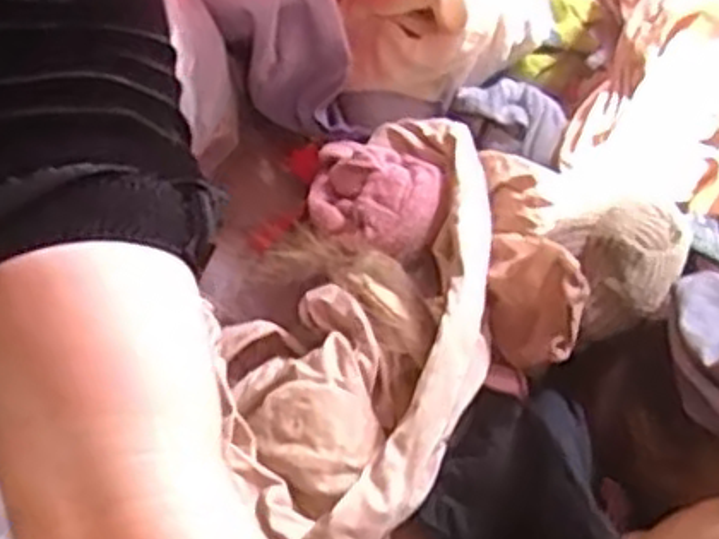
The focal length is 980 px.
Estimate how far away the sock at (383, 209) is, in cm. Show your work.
Edges: (312, 178), (441, 219)
Actual span ≈ 6.5 cm
Span in the image = √((441 − 312)² + (219 − 178)²) = 135 px
Depth = focal length × actual span ÷ span in the image = 980 × 6.5 ÷ 135 = 47.2 cm
